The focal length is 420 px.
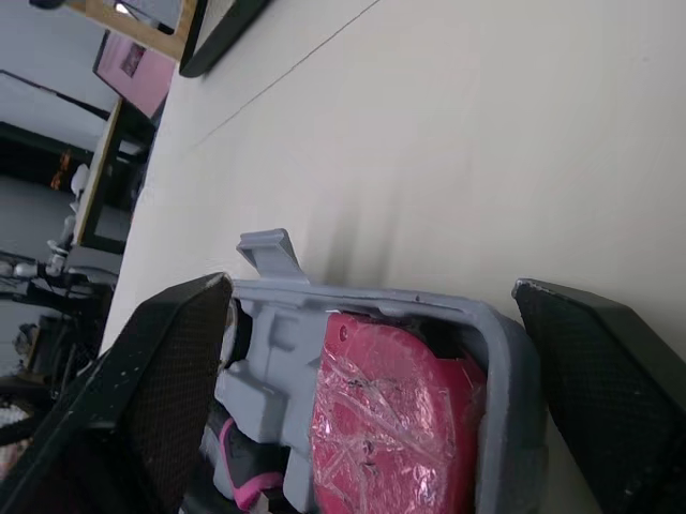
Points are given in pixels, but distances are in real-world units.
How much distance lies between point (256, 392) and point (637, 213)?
131 mm

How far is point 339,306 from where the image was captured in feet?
0.419

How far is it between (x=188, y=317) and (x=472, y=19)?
13.8cm

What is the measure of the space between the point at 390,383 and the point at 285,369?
0.235 feet

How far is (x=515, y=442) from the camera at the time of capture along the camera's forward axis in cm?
7.6

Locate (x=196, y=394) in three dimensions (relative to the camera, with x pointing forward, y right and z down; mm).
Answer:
(78, -27, 25)

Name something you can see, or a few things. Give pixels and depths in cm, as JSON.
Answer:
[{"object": "tape measure", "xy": [391, 419], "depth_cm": 9.3}]

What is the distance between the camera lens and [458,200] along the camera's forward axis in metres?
0.128

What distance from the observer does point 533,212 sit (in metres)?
0.106

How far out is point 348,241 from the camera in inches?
6.74

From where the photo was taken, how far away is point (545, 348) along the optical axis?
85 mm

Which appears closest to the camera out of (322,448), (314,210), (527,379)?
(527,379)

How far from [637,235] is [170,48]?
488 millimetres

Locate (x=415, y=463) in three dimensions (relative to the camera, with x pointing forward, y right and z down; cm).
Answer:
(8.5, 1.5, 4.1)

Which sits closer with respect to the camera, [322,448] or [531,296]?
[531,296]

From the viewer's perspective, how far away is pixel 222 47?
43.5cm

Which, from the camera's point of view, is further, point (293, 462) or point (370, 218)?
point (370, 218)

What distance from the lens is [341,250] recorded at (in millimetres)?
174
